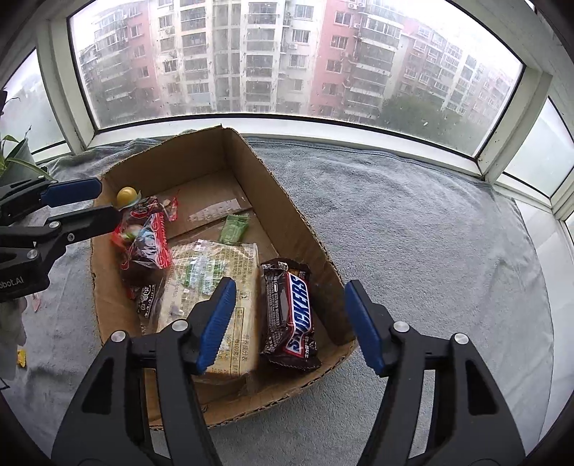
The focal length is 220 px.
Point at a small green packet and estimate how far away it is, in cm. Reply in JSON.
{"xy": [234, 228], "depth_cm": 21.7}
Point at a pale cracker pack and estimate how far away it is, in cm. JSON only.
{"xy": [244, 317], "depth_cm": 13.3}
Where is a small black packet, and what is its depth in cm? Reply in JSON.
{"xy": [145, 298], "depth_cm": 14.3}
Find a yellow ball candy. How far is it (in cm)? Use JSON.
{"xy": [126, 195], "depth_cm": 17.9}
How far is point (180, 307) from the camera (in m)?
0.135
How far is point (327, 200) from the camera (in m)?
0.259
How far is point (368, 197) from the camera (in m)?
0.267
